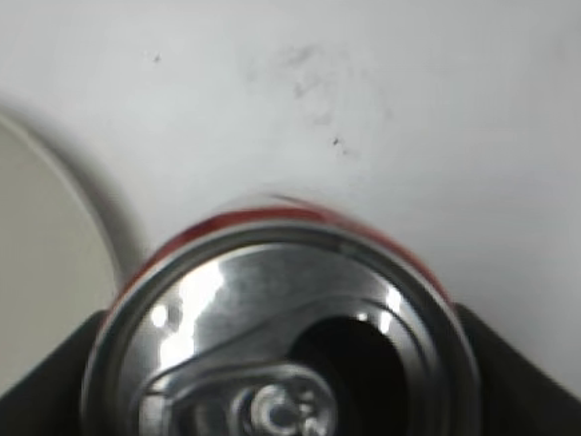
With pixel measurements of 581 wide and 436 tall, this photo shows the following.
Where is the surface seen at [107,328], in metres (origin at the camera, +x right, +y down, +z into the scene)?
(-0.025, 0.015, 0.091)

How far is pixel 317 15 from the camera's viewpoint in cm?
27.0

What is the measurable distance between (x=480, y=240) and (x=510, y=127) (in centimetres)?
4.8

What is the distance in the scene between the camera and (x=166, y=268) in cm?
9.0

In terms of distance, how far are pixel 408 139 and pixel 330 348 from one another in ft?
0.634

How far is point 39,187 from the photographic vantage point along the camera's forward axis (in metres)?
0.267

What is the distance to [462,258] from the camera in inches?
10.77

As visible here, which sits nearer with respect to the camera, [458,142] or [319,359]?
[319,359]

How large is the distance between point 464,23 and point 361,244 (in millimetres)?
208

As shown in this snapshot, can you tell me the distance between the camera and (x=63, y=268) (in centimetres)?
26.9

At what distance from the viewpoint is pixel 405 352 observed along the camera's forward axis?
0.294 ft

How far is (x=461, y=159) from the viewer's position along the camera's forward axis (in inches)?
10.71

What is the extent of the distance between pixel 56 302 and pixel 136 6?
12.6 cm

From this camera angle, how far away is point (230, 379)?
0.286 feet

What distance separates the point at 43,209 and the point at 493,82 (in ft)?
0.627

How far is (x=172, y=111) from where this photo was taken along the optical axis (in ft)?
0.889

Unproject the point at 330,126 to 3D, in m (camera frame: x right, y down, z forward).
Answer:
(0.017, -0.038, 0.272)

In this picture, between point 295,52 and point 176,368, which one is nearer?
point 176,368

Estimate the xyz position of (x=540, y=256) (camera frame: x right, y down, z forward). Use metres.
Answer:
(0.104, 0.016, 0.274)

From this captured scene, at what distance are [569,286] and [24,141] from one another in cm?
22.8
